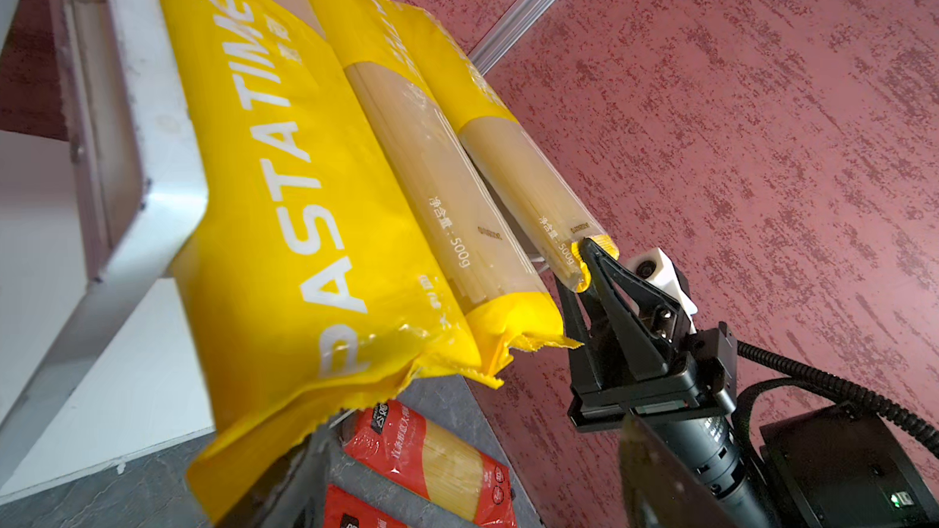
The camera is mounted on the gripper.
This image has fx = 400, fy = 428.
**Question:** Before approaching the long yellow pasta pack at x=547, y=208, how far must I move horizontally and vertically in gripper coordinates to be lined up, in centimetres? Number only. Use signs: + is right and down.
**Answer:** [+5.0, +2.5]

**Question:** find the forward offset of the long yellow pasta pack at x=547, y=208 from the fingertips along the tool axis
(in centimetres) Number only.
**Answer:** 16.8

